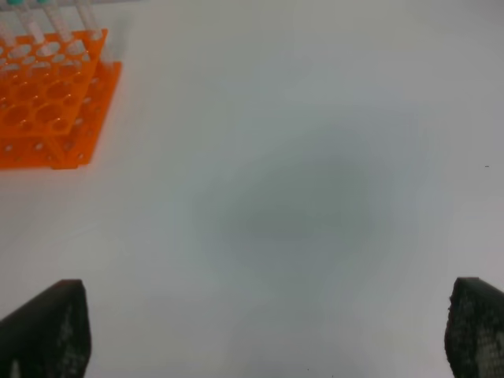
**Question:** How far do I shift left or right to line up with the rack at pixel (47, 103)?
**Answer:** Left 20.2 cm.

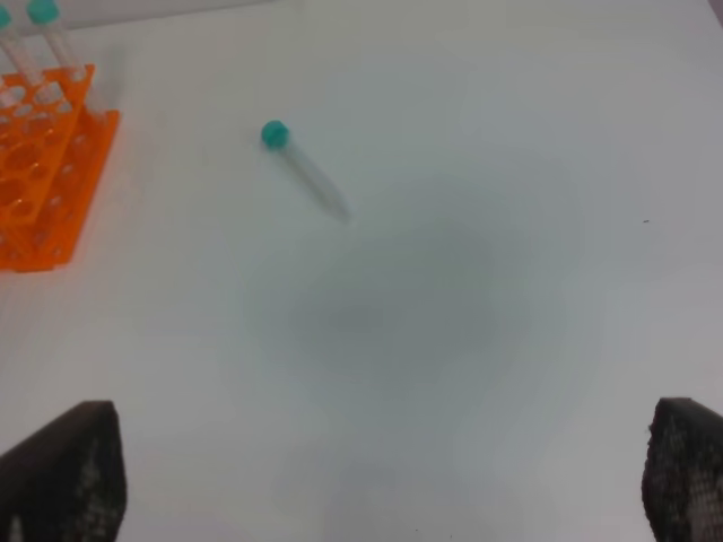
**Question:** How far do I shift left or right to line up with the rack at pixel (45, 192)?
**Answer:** Left 21.2 cm.

